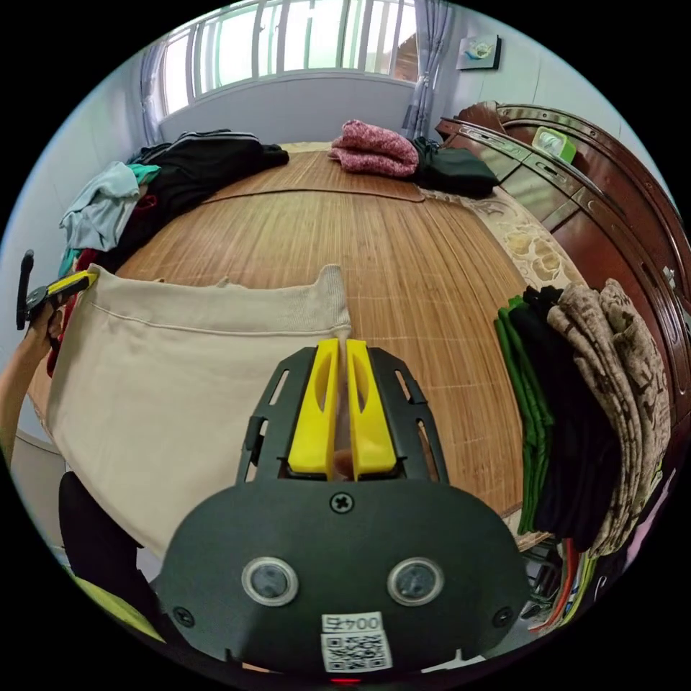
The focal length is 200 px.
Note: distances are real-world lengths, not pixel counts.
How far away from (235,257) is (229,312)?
0.167 m

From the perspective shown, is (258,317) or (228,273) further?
(228,273)

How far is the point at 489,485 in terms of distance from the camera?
0.585ft

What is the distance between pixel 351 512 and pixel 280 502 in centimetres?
1.9

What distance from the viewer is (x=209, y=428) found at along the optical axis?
179 millimetres

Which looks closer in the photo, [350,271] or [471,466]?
[471,466]

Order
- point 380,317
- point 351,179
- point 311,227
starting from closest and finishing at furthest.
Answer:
point 380,317 < point 311,227 < point 351,179

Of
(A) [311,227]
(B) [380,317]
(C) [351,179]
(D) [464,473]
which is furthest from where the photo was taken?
(C) [351,179]

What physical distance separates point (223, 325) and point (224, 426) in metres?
0.129

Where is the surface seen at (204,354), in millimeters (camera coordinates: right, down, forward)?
(-172, 6, 216)

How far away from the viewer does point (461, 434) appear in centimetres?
21.1

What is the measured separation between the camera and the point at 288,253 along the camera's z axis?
1.122 feet

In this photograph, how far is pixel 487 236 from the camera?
0.448m

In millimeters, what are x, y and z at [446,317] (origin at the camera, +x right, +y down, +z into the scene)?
(165, -50, 294)

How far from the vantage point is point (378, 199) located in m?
0.475

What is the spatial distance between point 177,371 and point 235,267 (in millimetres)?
216

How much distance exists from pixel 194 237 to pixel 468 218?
2.596 feet

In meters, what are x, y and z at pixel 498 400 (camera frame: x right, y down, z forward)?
(0.224, 0.074, 0.233)

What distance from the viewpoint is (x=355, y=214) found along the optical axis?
0.421 m

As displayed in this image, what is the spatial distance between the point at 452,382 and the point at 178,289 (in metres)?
0.447

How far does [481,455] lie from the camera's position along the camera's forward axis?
0.648 ft

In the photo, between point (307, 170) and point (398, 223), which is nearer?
point (398, 223)

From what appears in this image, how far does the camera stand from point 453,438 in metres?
0.208
